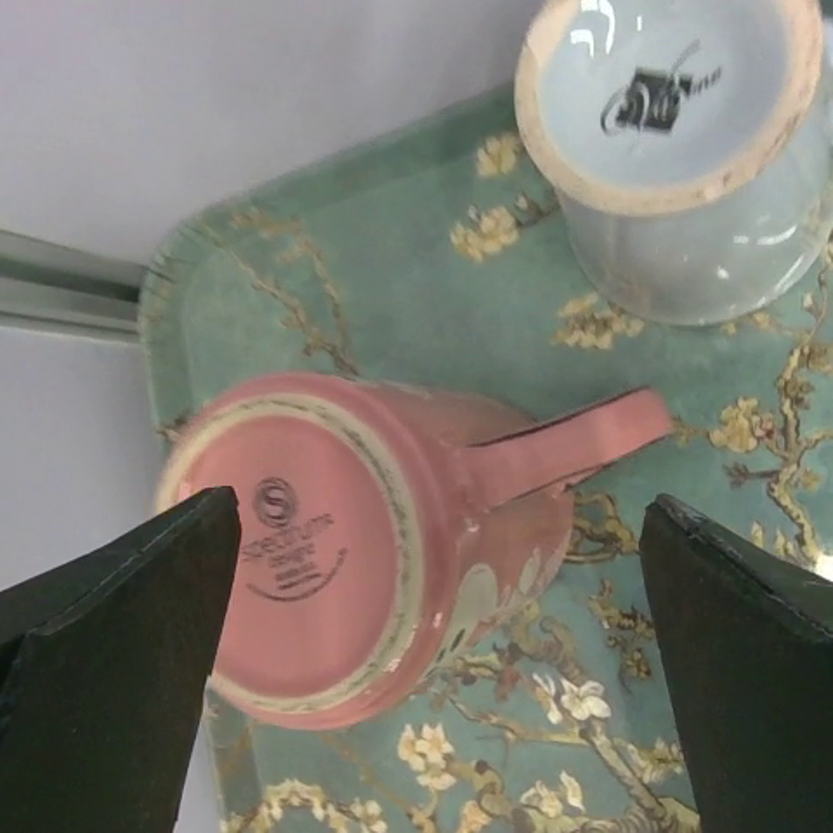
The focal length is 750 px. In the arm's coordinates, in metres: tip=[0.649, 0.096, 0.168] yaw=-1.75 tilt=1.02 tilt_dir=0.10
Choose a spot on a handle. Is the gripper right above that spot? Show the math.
Handle: pixel (556, 452)
Spot straight below the gripper: (480, 509)
Offset right in the picture ~ 0.013 m
Offset up in the picture ~ 0.014 m
Picture right, in the arm's axes = (cos(yaw), sin(yaw)) = (cos(-1.75), sin(-1.75)) = (-0.178, -0.984)
Picture up, in the arm's axes = (-sin(yaw), cos(yaw)) = (0.984, -0.178)
Move = offset right * picture right + offset up * picture up = 0.013 * (-0.178, -0.984) + 0.014 * (0.984, -0.178) = (0.011, -0.015) m
Target = tip + move = (0.649, 0.096) + (0.011, -0.015) = (0.660, 0.081) m
Distance to move = sqrt(0.011**2 + (-0.015)**2) = 0.019 m
Lined up (within 0.02 m)? 0.019 < 0.02, so yes
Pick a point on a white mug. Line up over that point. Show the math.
White mug: pixel (693, 99)
Spot straight below the gripper: (480, 509)
Offset right in the picture ~ 0.050 m
Offset up in the picture ~ 0.090 m
Picture right, in the arm's axes = (cos(yaw), sin(yaw)) = (cos(-1.75), sin(-1.75)) = (-0.178, -0.984)
Picture up, in the arm's axes = (-sin(yaw), cos(yaw)) = (0.984, -0.178)
Move = offset right * picture right + offset up * picture up = 0.050 * (-0.178, -0.984) + 0.090 * (0.984, -0.178) = (0.080, -0.065) m
Target = tip + move = (0.649, 0.096) + (0.080, -0.065) = (0.729, 0.031) m
Distance to move = sqrt(0.080**2 + (-0.065)**2) = 0.103 m
Lined up before moving (within 0.02 m)? 0.103 >= 0.02, so no
